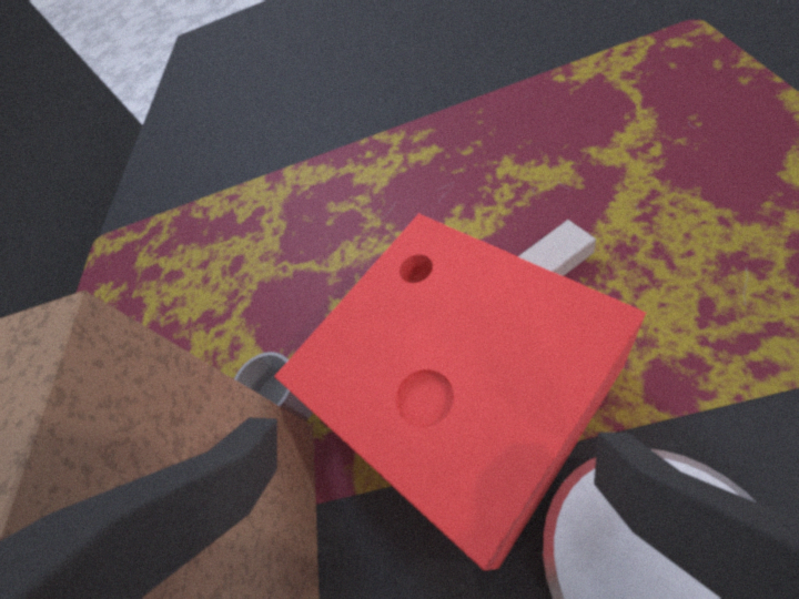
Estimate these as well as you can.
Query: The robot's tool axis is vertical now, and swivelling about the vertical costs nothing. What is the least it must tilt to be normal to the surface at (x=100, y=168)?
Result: 90°.
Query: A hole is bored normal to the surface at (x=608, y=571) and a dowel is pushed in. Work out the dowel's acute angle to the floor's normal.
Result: 0°.
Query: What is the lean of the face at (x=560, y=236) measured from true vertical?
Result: 90°.
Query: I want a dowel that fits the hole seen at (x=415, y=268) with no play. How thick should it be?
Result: 0.02 m.
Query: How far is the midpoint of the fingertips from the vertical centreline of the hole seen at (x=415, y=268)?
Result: 0.10 m.
